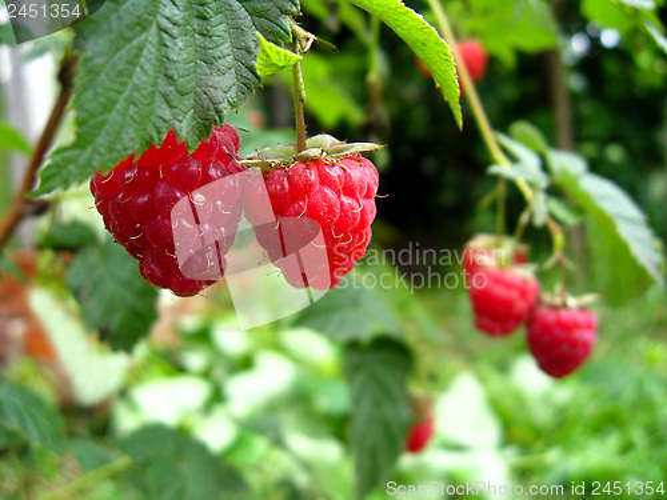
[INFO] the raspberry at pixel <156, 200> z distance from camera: 5 inches.
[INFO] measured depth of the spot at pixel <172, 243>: 5 inches.
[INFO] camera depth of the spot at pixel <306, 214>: 5 inches.
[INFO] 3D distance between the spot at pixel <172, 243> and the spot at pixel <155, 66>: 1 inch.
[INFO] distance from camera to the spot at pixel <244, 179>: 5 inches.
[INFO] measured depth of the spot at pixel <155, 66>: 4 inches.
